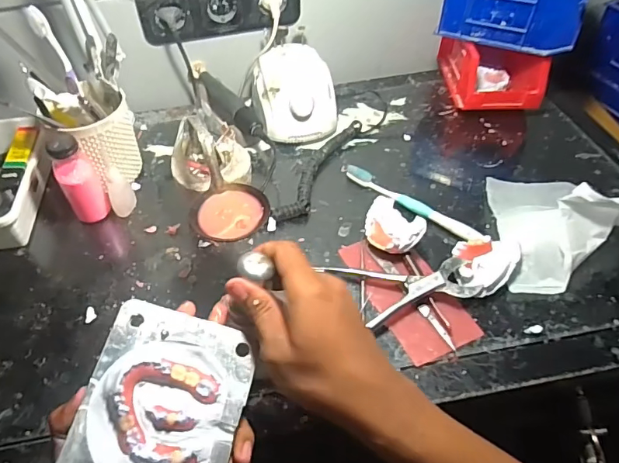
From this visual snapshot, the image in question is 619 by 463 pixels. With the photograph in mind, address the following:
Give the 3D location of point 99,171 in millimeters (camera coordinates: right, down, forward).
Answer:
(-237, -67, 501)

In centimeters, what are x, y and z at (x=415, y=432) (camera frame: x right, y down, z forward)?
(6.5, 12.6, 30.8)

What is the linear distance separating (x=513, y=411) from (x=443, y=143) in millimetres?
357

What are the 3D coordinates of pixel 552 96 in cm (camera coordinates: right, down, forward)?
(35.3, -20.0, 70.2)

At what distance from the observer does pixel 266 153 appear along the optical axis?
618mm

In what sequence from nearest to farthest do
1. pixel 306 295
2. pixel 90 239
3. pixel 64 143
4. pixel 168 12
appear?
pixel 306 295 → pixel 64 143 → pixel 90 239 → pixel 168 12

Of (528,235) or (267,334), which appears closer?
(267,334)

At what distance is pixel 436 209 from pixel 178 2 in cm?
42.2

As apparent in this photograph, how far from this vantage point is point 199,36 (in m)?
0.631

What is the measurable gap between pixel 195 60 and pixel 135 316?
1.449 ft

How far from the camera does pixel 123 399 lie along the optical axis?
0.315 m

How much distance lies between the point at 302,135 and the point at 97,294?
0.317m

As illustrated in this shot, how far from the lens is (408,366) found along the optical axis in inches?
17.18

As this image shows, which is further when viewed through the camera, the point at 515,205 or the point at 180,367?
the point at 515,205

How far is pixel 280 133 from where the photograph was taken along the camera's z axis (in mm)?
608

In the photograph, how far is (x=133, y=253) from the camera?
508 mm

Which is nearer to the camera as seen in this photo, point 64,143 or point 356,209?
point 64,143

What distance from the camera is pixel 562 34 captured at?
573 millimetres

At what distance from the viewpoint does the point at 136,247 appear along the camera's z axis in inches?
20.26

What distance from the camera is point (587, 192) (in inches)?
18.42

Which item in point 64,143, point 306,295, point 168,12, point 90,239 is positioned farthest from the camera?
point 168,12

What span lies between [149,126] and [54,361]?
352 millimetres

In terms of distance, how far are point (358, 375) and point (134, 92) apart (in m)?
0.548
